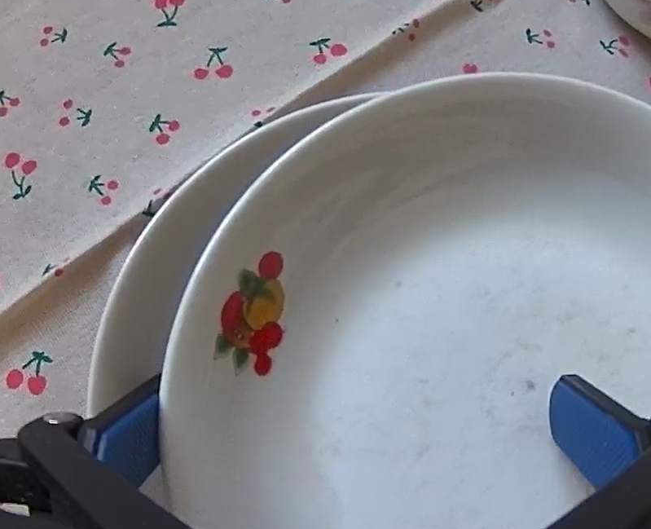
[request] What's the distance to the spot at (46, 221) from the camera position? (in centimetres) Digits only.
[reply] 19.1
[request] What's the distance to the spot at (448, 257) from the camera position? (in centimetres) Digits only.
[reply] 15.9
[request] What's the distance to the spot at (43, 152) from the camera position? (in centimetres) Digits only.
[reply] 19.8
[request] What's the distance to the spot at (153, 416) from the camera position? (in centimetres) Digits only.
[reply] 12.5
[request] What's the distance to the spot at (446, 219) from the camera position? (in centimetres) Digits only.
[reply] 15.9
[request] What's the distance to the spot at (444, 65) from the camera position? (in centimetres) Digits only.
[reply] 21.9
